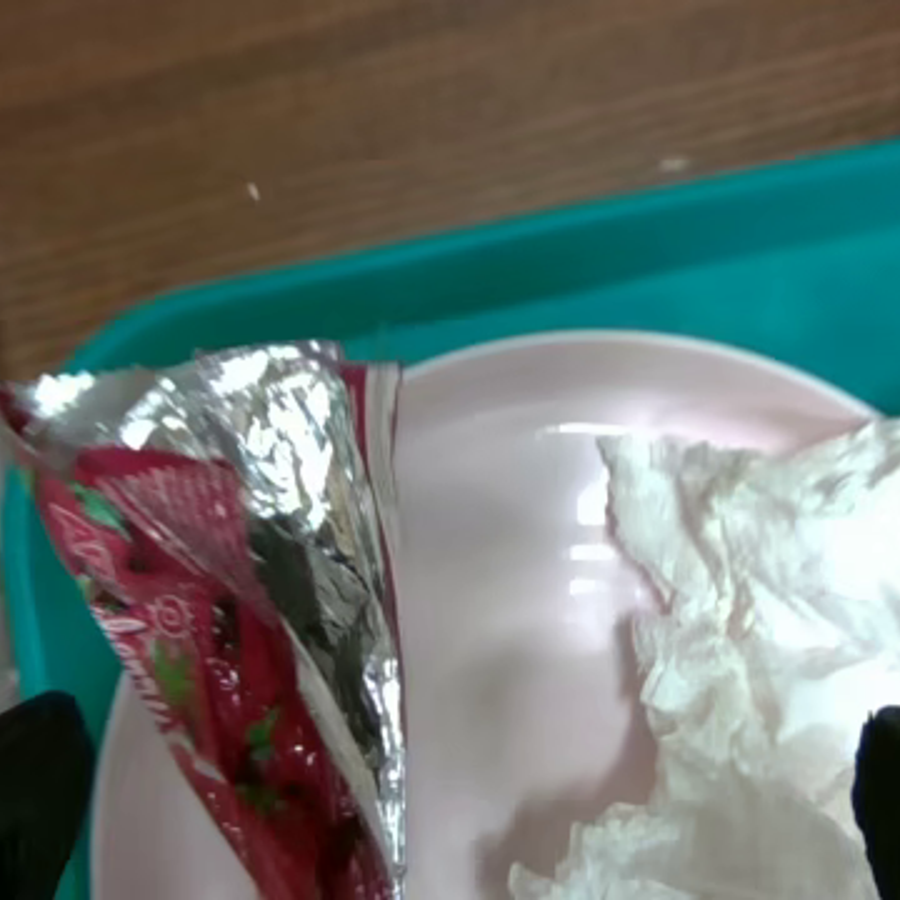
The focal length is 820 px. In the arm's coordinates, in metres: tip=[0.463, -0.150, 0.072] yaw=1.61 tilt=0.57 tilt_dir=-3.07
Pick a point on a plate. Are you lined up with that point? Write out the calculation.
Plate: pixel (521, 601)
Going straight down, the gripper lands at: (477, 662)
Error right in the picture ≈ 0.008 m
Error up in the picture ≈ 0.012 m
Picture right, in the arm's axes = (cos(yaw), sin(yaw)) = (cos(1.61), sin(1.61)) = (-0.039, 0.999)
Picture up, in the arm's axes = (-sin(yaw), cos(yaw)) = (-0.999, -0.039)
Move = error right × picture right + error up × picture up = 0.008 × (-0.039, 0.999) + 0.012 × (-0.999, -0.039) = (-0.012, 0.008) m
New position = tip + move = (0.463, -0.150) + (-0.012, 0.008) = (0.451, -0.142) m
Length of the move = √((-0.012)² + 0.008²) = 0.014 m
Lined up (within 0.02 m)? 0.014 < 0.02, so yes
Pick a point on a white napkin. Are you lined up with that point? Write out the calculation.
White napkin: pixel (851, 561)
Going straight down, the gripper lands at: (477, 662)
Error right in the picture ≈ 0.065 m
Error up in the picture ≈ 0.020 m
Picture right, in the arm's axes = (cos(yaw), sin(yaw)) = (cos(1.61), sin(1.61)) = (-0.039, 0.999)
Picture up, in the arm's axes = (-sin(yaw), cos(yaw)) = (-0.999, -0.039)
Move = error right × picture right + error up × picture up = 0.065 × (-0.039, 0.999) + 0.020 × (-0.999, -0.039) = (-0.023, 0.064) m
New position = tip + move = (0.463, -0.150) + (-0.023, 0.064) = (0.440, -0.086) m
Length of the move = √((-0.023)² + 0.064²) = 0.068 m
Lined up (within 0.02 m)? 0.068 ≥ 0.02, so no
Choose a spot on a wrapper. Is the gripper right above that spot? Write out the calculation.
Wrapper: pixel (211, 461)
Going straight down, the gripper lands at: (477, 662)
Error right in the picture ≈ -0.040 m
Error up in the picture ≈ 0.035 m
Picture right, in the arm's axes = (cos(yaw), sin(yaw)) = (cos(1.61), sin(1.61)) = (-0.039, 0.999)
Picture up, in the arm's axes = (-sin(yaw), cos(yaw)) = (-0.999, -0.039)
Move = error right × picture right + error up × picture up = -0.040 × (-0.039, 0.999) + 0.035 × (-0.999, -0.039) = (-0.033, -0.041) m
New position = tip + move = (0.463, -0.150) + (-0.033, -0.041) = (0.430, -0.191) m
Length of the move = √((-0.033)² + (-0.041)²) = 0.053 m
Lined up (within 0.02 m)? 0.053 ≥ 0.02, so no
